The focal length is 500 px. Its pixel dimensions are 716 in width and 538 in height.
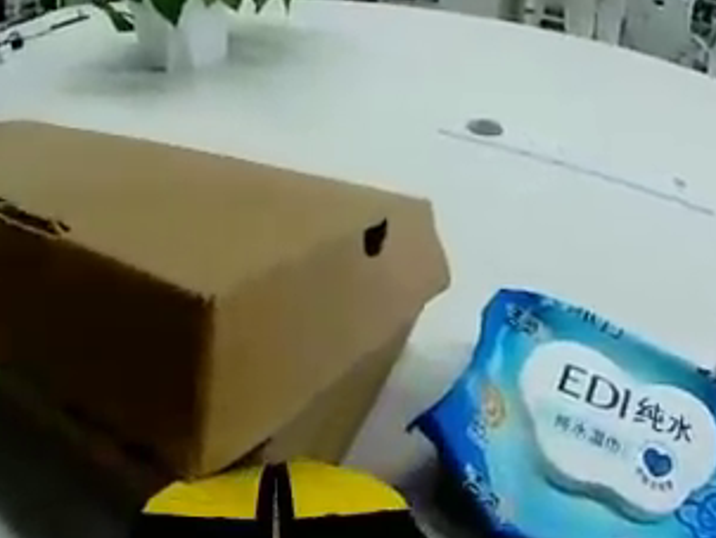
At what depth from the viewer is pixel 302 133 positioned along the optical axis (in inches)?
18.78

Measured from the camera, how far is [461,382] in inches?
7.79

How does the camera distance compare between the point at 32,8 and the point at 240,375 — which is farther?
the point at 32,8

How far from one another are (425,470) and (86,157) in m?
0.197

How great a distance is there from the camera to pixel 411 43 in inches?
29.24

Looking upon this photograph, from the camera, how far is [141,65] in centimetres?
70.0

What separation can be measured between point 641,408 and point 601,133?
15.54 inches

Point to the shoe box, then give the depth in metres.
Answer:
[136, 287], 0.086 metres

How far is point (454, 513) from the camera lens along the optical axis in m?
0.199

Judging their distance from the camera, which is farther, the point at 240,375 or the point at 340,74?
the point at 340,74

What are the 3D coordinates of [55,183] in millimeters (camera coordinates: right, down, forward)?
(-90, -25, 129)

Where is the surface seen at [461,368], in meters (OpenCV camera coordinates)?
(0.057, 0.053, 0.263)

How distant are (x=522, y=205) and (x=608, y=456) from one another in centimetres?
24.3

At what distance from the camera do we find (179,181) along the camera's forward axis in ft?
0.488

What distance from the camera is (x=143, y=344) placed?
0.088 m

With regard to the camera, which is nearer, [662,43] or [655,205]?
[655,205]

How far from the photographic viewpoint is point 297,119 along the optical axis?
19.83 inches

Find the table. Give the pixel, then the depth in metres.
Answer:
[463,193], 0.397 metres

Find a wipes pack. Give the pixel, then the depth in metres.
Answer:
[598,442], 0.187 metres

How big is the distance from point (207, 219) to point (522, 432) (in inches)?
5.99
